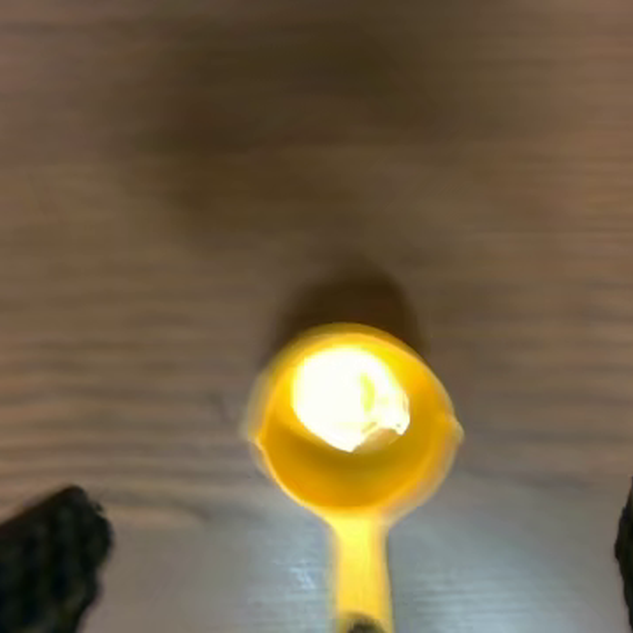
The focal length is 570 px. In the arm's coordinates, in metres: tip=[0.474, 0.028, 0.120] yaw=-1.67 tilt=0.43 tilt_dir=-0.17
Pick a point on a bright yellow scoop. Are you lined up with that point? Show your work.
Bright yellow scoop: pixel (354, 431)
Where the gripper would land: (351, 398)
Error right in the picture: about 0.001 m
Error up in the picture: about -0.013 m
Picture right, in the arm's axes = (cos(yaw), sin(yaw)) = (cos(-1.67), sin(-1.67)) = (-0.099, -0.995)
Picture up, in the arm's axes = (-sin(yaw), cos(yaw)) = (0.995, -0.099)
Move = error right * picture right + error up * picture up = 0.001 * (-0.099, -0.995) + (-0.013) * (0.995, -0.099) = (-0.013, 0.000) m
Target = tip + move = (0.474, 0.028) + (-0.013, 0.000) = (0.461, 0.028) m
Distance to move = sqrt((-0.013)^2 + 0.000^2) = 0.013 m
Lined up (within 0.02 m)? 0.013 < 0.02, so yes
